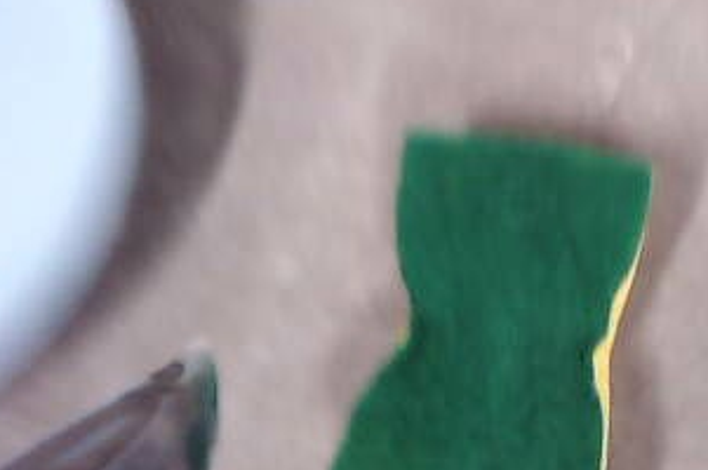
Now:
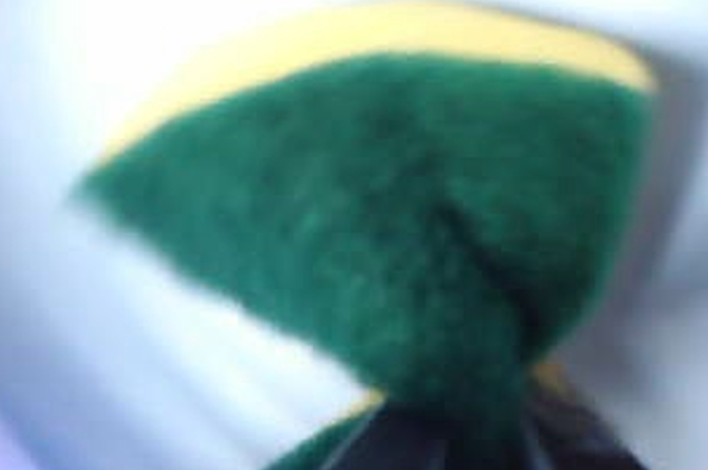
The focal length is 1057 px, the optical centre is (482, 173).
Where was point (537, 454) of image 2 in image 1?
on the gripper
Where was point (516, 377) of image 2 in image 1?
on the gripper
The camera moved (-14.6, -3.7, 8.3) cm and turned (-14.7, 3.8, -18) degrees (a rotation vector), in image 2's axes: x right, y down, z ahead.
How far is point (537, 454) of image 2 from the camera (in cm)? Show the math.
Same point in image 1: it moves with the camera, so can't triangulate
Estimated depth ≈ 10.1 cm
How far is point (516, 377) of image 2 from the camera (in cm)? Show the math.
Same point in image 1: it moves with the camera, so can't triangulate
Estimated depth ≈ 12.3 cm
